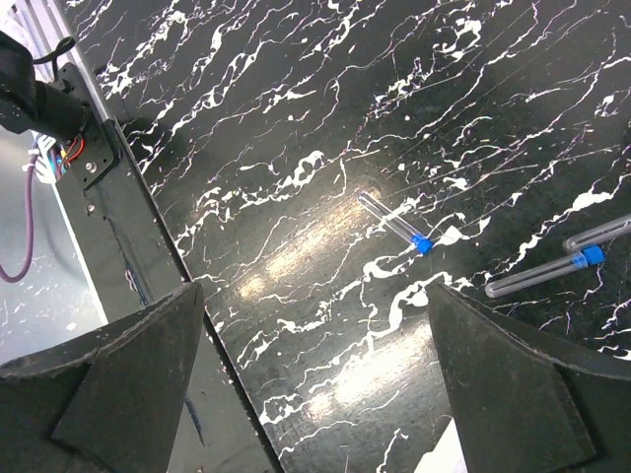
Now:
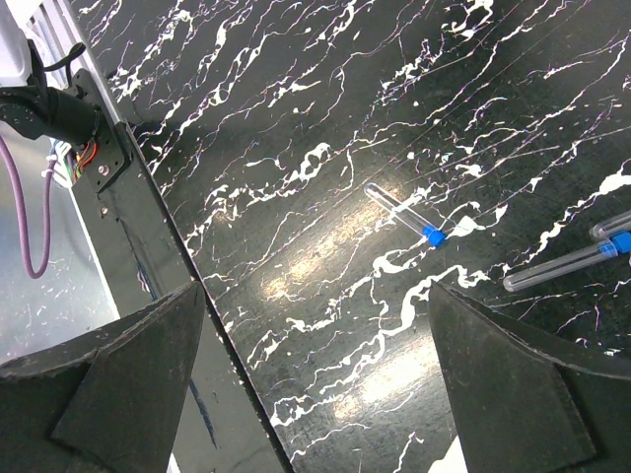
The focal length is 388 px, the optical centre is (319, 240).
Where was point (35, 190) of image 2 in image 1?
[15, 185]
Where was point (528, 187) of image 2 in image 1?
[510, 201]
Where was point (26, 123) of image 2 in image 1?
[12, 118]
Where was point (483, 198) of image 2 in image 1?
[468, 210]
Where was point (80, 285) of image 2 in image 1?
[62, 283]
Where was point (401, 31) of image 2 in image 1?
[395, 48]
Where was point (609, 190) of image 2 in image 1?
[581, 207]
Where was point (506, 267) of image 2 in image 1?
[488, 275]
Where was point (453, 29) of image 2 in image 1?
[443, 49]
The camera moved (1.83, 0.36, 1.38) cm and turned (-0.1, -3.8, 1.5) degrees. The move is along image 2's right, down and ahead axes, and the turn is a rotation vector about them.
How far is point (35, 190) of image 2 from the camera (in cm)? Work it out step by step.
Same point in image 1: (15, 185)
Lens distortion: small
Corrected for the turn = (15, 185) rotated by (0.1, 3.8, -1.5) degrees = (53, 194)
Parallax in x = 53 - 35 = 18 px
Pixels from centre = 53 - 319 = -266 px
Depth = (focal length * move right - pixels from centre * move ahead) / parallax = (388 * 1.83 - (-266) * 1.38) / 18 = (710.04 - (-367.08)) / 18 = 1077.12 / 18 = 59.8 cm
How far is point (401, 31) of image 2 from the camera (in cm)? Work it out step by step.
Same point in image 1: (395, 48)
Lens distortion: small
Corrected for the turn = (395, 48) rotated by (0.1, 3.8, -1.5) degrees = (417, 42)
Parallax in x = 417 - 401 = 16 px
Pixels from centre = 417 - 319 = 98 px
Depth = (focal length * move right - pixels from centre * move ahead) / parallax = (388 * 1.83 - 98 * 1.38) / 16 = (710.04 - 135.24) / 16 = 574.8 / 16 = 35.9 cm
